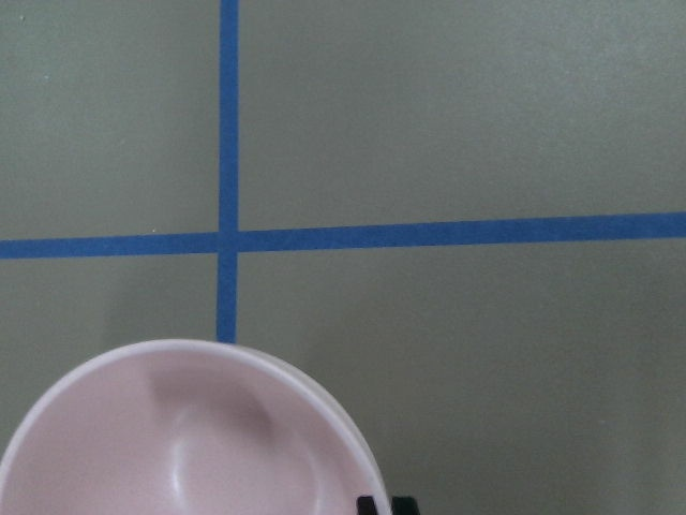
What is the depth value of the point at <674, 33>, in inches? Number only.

7.9

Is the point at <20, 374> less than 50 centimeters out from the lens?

Yes

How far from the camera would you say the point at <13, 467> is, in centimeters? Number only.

16.3

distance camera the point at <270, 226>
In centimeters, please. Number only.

23.0

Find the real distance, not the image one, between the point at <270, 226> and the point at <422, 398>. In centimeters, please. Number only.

10.2

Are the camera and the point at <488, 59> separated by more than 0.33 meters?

No

